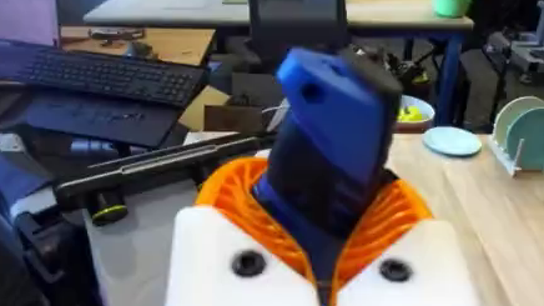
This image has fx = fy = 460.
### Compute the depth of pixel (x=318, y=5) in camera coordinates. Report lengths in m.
Around 2.12m.

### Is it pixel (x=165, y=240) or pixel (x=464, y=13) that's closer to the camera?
Pixel (x=165, y=240).

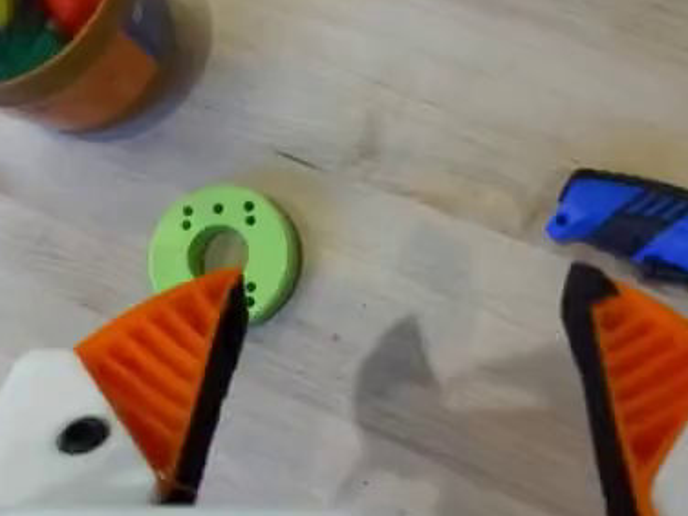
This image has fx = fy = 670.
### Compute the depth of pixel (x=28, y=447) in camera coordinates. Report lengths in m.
Around 0.14m.

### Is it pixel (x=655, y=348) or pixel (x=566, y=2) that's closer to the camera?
Pixel (x=655, y=348).

